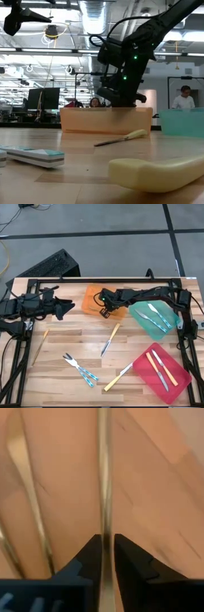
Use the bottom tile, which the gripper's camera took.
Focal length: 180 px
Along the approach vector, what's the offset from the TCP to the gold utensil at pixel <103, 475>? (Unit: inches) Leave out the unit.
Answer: 1.8
